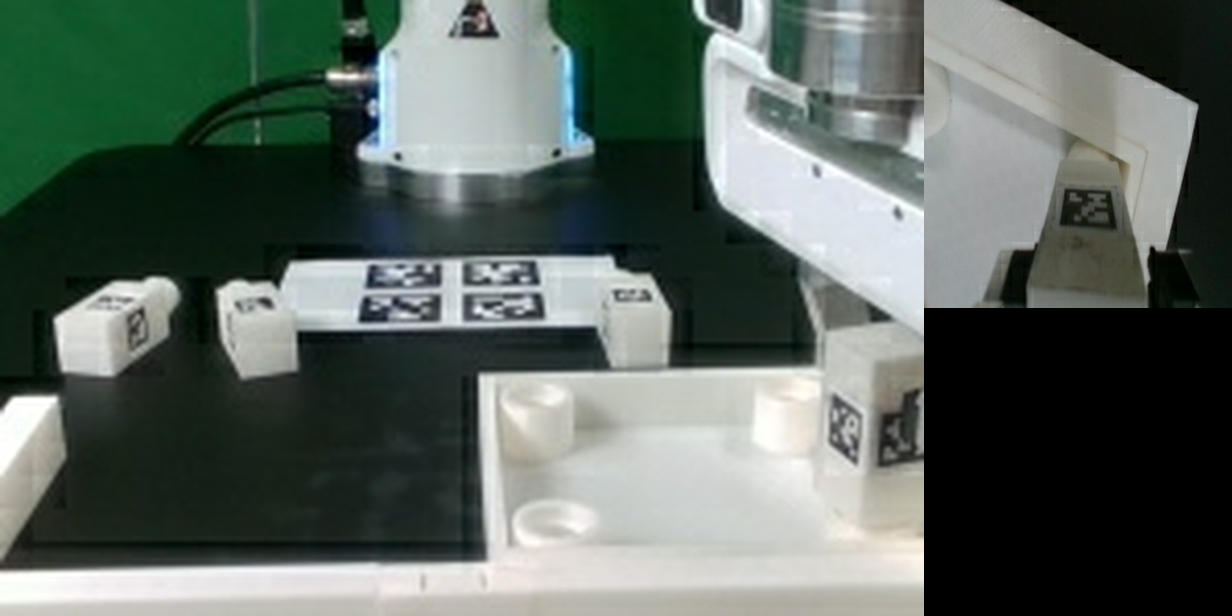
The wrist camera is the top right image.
Of the leg at (1089,207) and the surface at (957,105), the one farther from the camera is the surface at (957,105).
The extra depth of the surface at (1202,198) over the surface at (1118,160) is 2.2 centimetres.
The camera's distance to the surface at (1012,179) comes out to 15.5 centimetres.
Along the depth axis, the surface at (974,124) lies beyond the surface at (1180,116) by 3.4 centimetres.
